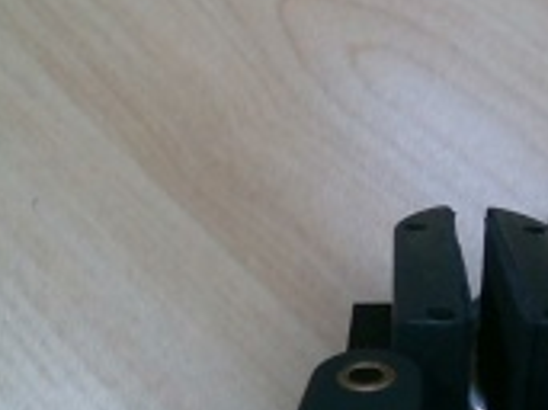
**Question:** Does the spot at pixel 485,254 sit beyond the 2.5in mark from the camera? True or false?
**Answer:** True

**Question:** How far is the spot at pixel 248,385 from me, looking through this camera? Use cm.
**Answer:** Approximately 11.0cm

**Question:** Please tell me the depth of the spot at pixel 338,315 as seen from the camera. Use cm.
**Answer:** Approximately 11.3cm

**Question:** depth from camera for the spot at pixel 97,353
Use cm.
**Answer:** Approximately 11.8cm

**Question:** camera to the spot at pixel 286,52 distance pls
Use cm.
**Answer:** Approximately 14.3cm

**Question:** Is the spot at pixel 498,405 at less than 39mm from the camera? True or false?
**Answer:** False

